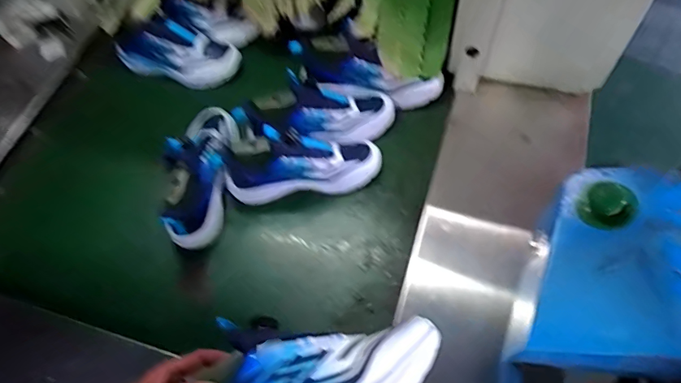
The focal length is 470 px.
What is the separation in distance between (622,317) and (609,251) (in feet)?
0.217

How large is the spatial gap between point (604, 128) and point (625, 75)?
0.228 meters

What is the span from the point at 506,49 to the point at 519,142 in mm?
162

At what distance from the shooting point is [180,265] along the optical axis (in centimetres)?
79.8

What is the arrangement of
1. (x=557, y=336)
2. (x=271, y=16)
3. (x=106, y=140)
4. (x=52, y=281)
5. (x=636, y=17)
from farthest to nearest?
1. (x=106, y=140)
2. (x=271, y=16)
3. (x=52, y=281)
4. (x=636, y=17)
5. (x=557, y=336)

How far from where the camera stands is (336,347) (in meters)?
0.433

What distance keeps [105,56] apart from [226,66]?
0.772ft

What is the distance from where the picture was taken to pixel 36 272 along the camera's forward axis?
77.6 centimetres

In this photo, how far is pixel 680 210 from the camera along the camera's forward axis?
1.568ft

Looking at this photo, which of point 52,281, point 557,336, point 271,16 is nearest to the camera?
point 557,336

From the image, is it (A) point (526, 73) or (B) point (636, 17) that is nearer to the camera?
(B) point (636, 17)

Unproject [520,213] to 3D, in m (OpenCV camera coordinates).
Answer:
(0.322, 0.039, 0.839)

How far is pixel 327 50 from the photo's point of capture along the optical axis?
2.730 ft

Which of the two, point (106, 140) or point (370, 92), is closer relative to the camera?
point (370, 92)

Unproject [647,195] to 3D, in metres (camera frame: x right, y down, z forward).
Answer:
(0.322, 0.004, 0.492)

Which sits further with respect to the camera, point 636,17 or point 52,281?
point 52,281

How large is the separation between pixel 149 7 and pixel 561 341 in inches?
35.57

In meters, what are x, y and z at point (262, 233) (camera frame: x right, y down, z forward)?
(-0.134, 0.072, 0.809)

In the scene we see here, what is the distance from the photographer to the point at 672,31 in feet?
5.655

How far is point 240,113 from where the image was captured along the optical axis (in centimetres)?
79.5

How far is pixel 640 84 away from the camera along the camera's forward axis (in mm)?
1775

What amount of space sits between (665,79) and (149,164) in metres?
1.835

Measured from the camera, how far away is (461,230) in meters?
0.745
